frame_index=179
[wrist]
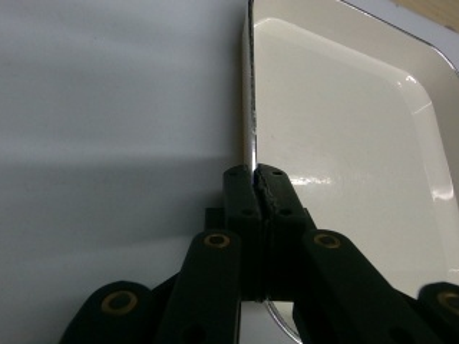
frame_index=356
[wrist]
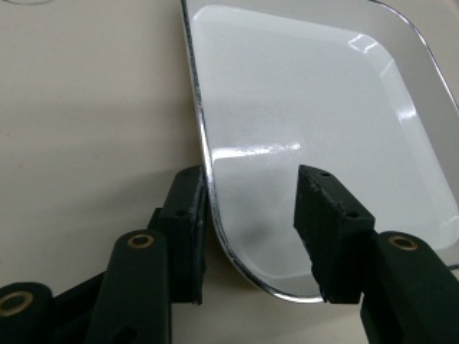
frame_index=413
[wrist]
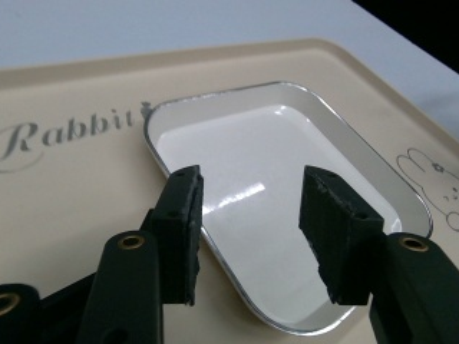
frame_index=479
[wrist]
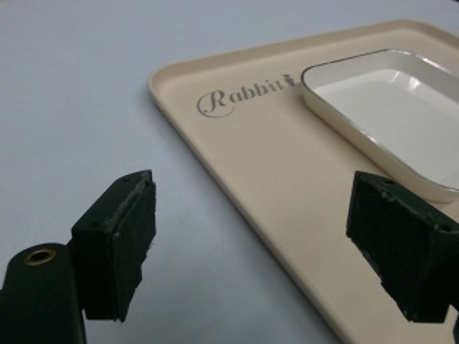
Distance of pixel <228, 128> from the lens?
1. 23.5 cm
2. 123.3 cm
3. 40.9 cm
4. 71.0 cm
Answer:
1
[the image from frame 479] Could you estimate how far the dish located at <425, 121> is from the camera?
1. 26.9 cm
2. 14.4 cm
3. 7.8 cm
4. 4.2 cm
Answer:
1
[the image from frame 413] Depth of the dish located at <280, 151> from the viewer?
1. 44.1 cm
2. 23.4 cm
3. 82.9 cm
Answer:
2
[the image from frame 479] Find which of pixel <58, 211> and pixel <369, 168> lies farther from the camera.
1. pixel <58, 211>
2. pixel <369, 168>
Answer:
2
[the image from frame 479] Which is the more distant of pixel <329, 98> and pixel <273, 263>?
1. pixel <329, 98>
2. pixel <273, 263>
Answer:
1
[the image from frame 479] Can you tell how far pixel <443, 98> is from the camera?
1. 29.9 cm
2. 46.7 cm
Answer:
1
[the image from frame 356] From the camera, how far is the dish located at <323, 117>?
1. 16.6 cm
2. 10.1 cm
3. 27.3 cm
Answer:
1
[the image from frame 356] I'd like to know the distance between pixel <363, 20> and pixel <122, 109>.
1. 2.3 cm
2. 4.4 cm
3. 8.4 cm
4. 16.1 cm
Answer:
4
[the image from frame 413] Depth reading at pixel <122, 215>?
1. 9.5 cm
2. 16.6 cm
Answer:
2
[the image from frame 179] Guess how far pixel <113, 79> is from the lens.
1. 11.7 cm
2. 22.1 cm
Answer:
1
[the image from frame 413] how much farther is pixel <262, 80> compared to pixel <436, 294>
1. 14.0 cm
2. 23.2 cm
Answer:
2
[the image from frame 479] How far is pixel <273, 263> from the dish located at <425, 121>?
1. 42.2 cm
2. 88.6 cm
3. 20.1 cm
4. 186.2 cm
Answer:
3
